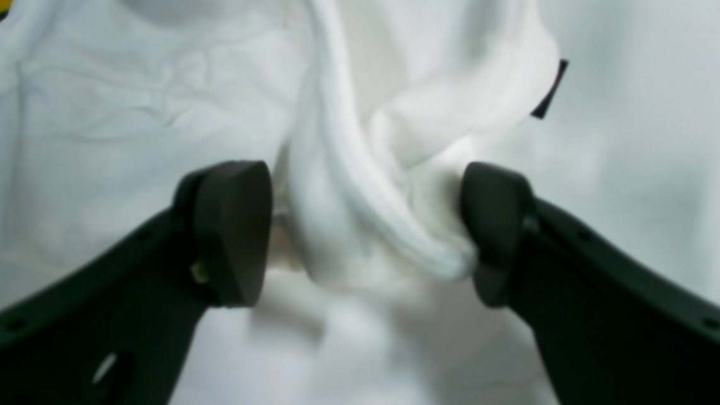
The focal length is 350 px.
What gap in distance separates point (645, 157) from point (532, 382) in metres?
0.078

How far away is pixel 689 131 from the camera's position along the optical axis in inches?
4.08

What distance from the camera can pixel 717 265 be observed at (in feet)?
0.323

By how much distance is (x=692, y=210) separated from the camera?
10.2 centimetres

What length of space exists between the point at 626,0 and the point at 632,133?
1.77 inches

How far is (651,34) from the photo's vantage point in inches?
4.29

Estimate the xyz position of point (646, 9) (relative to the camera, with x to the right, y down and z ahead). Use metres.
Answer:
(0.093, -0.063, 0.110)

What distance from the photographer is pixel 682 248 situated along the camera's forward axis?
0.101 meters

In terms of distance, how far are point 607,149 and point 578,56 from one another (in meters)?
0.032

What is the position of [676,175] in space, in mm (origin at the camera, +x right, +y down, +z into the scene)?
(97, -8, 104)

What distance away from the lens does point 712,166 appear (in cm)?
10.1

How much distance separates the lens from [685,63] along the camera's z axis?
0.347 feet

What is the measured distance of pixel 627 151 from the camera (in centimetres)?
10.7

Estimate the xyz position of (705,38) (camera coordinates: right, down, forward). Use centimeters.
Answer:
(10.8, -5.2, 10.5)

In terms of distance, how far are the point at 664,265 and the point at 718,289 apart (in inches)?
0.59

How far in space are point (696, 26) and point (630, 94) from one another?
0.029 metres

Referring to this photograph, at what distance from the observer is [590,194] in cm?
10.9
